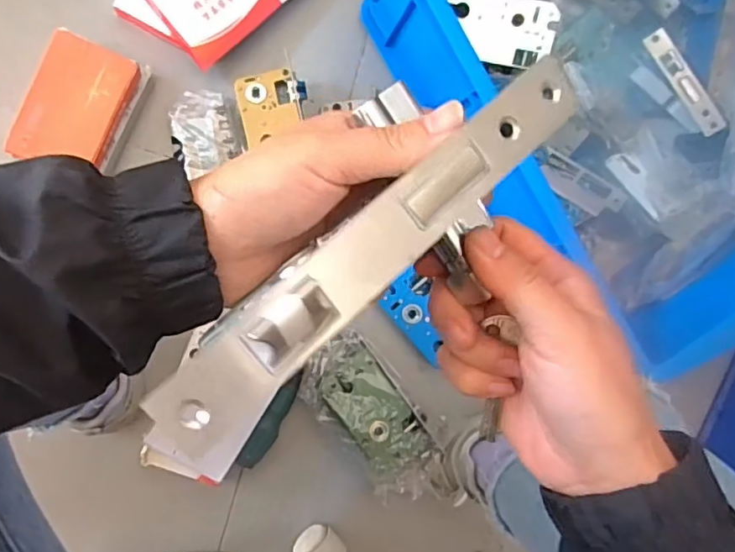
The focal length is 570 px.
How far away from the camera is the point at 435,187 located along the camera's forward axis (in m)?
0.182

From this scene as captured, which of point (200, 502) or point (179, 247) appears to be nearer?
point (179, 247)

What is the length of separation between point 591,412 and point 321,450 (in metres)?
0.475

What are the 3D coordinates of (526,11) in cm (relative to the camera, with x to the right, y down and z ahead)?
(16.1, -27.0, 60.0)

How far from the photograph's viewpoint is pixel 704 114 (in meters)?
0.631

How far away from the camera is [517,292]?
0.218 metres

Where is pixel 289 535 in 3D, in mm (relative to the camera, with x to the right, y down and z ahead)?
(-91, 299, 652)

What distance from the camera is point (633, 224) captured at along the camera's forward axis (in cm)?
65.3

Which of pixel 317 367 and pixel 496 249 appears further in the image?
pixel 317 367

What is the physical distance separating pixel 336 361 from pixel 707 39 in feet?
1.684

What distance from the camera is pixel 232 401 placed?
59.4 centimetres

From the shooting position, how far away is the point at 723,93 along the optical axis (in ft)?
2.083

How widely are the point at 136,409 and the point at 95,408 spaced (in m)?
0.080

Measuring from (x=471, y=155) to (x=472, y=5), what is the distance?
0.492 m

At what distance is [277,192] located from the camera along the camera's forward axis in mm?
196

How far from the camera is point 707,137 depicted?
0.637 metres

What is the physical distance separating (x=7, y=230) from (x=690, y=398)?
2.704ft

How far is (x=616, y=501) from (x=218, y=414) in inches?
17.90

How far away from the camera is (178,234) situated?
0.191 meters

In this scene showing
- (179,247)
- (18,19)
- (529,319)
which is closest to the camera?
(179,247)

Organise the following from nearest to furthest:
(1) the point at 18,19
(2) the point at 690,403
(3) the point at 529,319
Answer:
1. (3) the point at 529,319
2. (1) the point at 18,19
3. (2) the point at 690,403

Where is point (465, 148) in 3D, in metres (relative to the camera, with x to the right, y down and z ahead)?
(0.031, -0.041, 0.186)

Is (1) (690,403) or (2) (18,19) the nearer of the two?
(2) (18,19)
